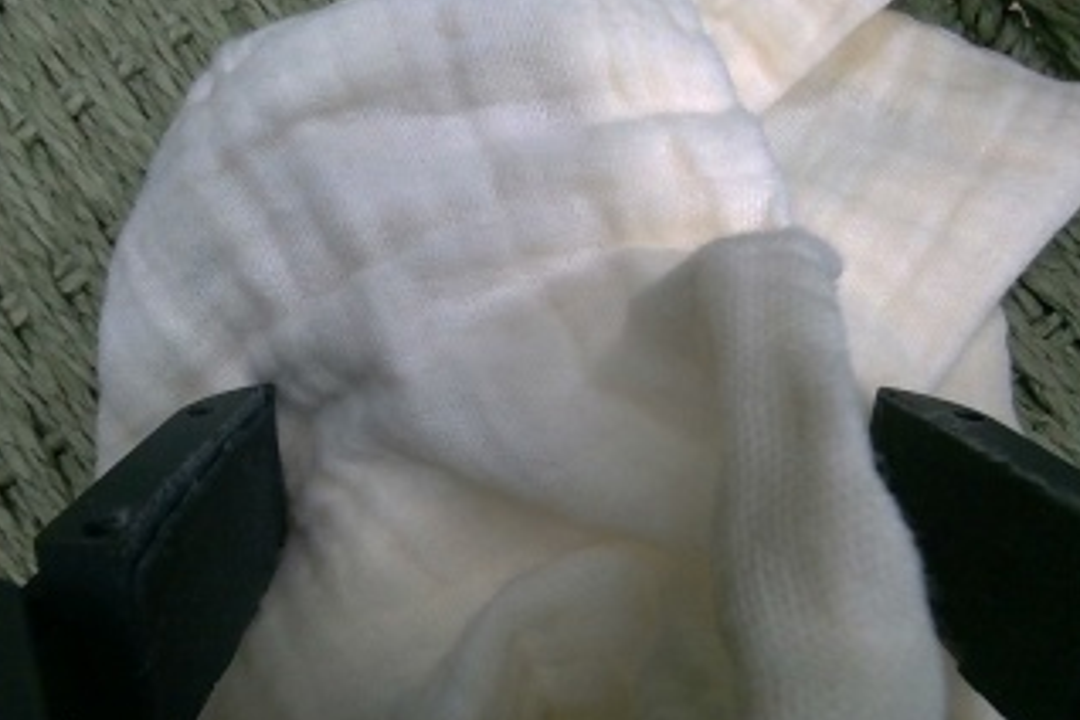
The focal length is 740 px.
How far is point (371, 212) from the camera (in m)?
0.09
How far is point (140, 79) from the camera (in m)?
0.13
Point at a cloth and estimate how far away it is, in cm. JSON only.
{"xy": [619, 208], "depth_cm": 8.5}
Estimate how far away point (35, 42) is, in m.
0.13
